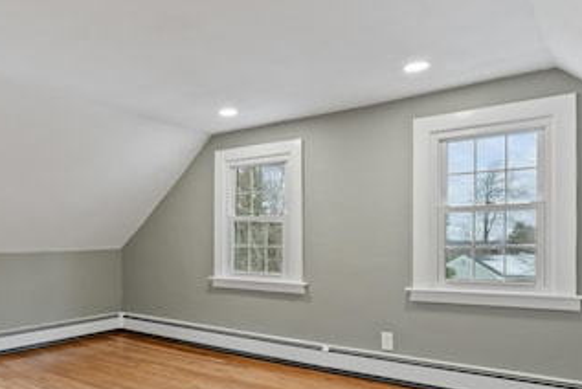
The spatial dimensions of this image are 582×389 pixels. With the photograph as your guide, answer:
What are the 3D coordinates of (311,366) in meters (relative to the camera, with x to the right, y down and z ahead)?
(0.15, 1.51, 4.50)

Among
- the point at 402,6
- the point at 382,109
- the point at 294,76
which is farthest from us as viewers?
the point at 382,109

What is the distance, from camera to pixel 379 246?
4342 millimetres

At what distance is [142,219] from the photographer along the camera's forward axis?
5.71 m

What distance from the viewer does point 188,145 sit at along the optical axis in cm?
520

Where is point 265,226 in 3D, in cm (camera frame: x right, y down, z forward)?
(-28, 32, 502)

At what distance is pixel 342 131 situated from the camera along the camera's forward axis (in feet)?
15.1

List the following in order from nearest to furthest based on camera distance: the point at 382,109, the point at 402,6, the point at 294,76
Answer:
the point at 402,6 → the point at 294,76 → the point at 382,109

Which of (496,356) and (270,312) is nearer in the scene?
(496,356)

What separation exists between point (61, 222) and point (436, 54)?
3653 mm

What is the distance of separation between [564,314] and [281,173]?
244cm

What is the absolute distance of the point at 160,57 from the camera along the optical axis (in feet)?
10.3

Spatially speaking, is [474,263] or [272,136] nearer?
[474,263]

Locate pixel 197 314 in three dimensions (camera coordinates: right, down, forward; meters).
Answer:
(-1.00, 1.28, 5.25)

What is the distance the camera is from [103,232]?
5.46 m

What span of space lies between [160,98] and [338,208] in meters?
1.76

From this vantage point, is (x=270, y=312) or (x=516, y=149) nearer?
(x=516, y=149)

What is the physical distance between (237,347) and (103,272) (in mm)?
1944

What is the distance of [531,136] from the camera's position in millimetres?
3926

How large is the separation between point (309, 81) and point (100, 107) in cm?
166

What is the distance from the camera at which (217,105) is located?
425 centimetres

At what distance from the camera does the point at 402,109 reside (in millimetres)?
4343

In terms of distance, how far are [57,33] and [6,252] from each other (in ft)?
9.56
